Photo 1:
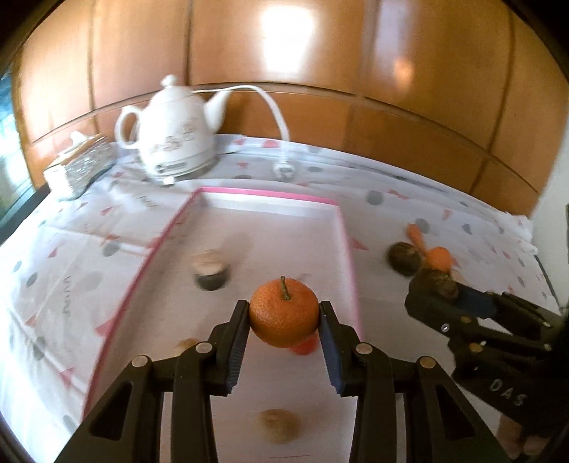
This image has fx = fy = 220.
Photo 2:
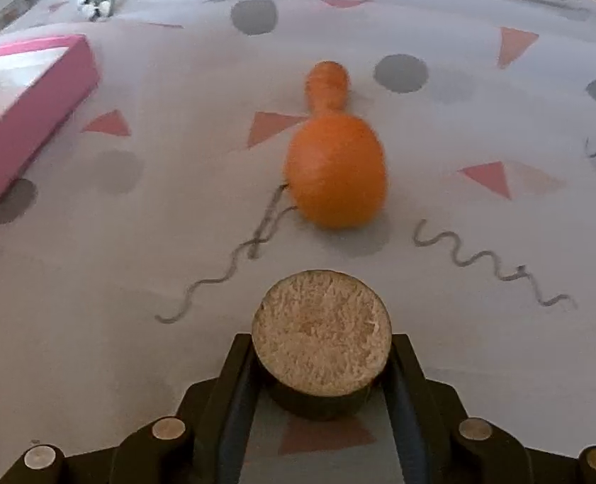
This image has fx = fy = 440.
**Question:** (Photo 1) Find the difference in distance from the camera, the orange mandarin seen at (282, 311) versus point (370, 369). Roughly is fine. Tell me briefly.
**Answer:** Around 4 centimeters deeper.

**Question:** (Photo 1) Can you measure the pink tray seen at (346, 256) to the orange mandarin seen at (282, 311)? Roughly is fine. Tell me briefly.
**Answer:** Estimated: 12 centimeters.

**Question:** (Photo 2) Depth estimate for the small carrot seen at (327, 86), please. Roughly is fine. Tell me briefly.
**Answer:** Estimated at 20 centimeters.

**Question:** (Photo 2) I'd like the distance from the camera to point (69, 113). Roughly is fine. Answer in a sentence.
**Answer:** The camera is 21 centimeters from point (69, 113).

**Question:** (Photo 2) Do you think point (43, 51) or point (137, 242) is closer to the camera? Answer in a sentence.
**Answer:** Point (137, 242) sits closer.

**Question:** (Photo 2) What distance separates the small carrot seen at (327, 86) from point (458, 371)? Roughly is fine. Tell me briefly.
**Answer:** Straight line: 14 centimeters.

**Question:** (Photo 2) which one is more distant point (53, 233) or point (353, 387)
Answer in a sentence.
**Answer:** Point (53, 233) is farther.

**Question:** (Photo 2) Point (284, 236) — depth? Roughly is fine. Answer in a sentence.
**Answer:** I'd estimate 16 centimeters.

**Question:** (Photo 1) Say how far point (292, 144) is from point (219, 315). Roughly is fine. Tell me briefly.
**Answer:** Just about 37 centimeters.

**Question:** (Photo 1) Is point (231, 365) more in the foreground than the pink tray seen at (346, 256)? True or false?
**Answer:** true

